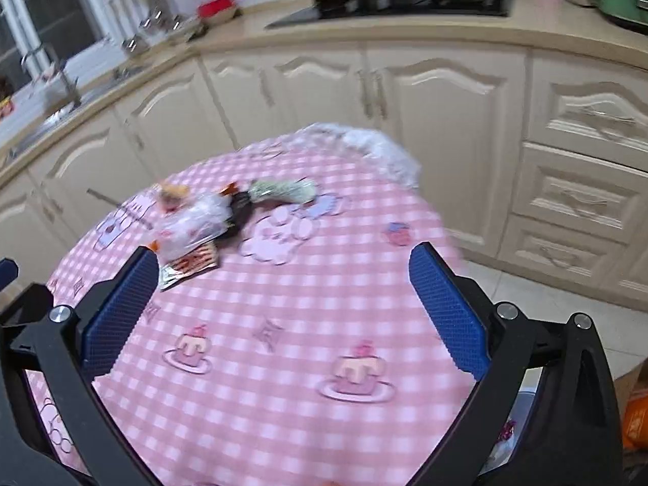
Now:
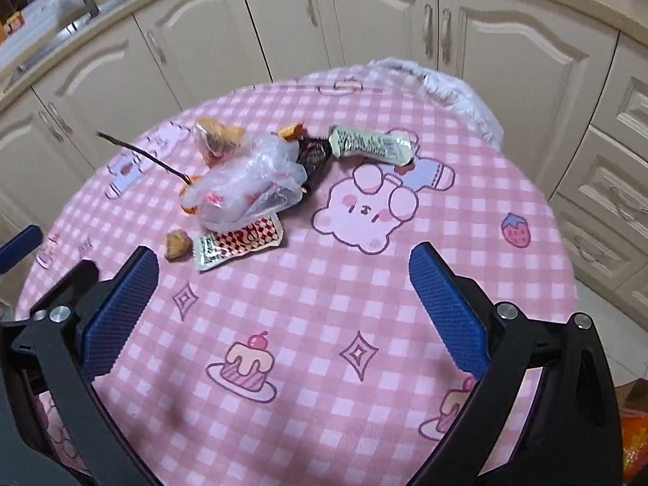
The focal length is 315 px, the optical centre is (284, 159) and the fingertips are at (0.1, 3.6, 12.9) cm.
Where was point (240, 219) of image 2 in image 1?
[185, 247]
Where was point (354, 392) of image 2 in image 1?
[265, 361]
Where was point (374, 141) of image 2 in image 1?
[283, 189]
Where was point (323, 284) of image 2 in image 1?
[245, 288]
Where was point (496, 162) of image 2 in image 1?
[384, 187]
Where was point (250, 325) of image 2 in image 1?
[193, 321]
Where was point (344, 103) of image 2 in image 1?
[270, 165]
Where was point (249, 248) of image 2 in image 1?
[194, 270]
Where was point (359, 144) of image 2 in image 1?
[270, 191]
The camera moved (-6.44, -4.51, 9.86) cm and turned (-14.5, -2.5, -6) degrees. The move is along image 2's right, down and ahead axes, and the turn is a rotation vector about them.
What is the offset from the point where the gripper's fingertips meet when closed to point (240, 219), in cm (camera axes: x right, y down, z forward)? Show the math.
In image 1: (185, 247)
Lens distortion: too large to triangulate
Depth ~ 23.6 cm
Right of the camera = (x - centre x) * depth / focal length = (240 - 284) * 23.6 / 315 = -3.3 cm
Down from the camera = (y - centre y) * depth / focal length = (219 - 159) * 23.6 / 315 = 4.5 cm
Offset = (right, down, depth) - fingertips = (-3.3, 4.5, 23.6) - (0.1, 3.6, 12.9) = (-3.4, 0.9, 10.7) cm
Would closing now pinch that exact spot? no
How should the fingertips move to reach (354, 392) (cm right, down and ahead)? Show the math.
In image 1: (265, 361)
Lens distortion: too large to triangulate
Depth ~ 15.7 cm
Right of the camera ~ 4.5 cm
Down from the camera ~ 15.0 cm
Offset = (right, down, depth) - fingertips = (4.5, 15.0, 15.7) - (0.1, 3.6, 12.9) = (4.4, 11.4, 2.8) cm
Would closing now pinch that exact spot? no
